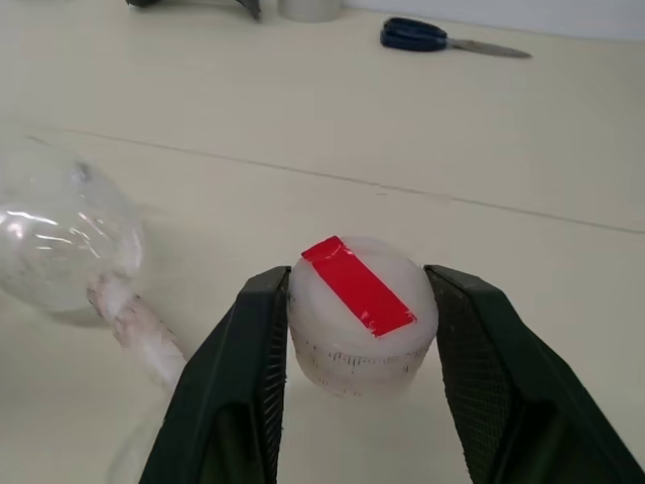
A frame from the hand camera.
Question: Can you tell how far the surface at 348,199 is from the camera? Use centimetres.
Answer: 27.2 cm

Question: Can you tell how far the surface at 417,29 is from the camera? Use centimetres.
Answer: 49.7 cm

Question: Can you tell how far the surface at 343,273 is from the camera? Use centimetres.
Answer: 8.8 cm

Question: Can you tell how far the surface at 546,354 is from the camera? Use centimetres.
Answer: 6.4 cm

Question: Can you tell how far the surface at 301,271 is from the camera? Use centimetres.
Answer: 9.2 cm

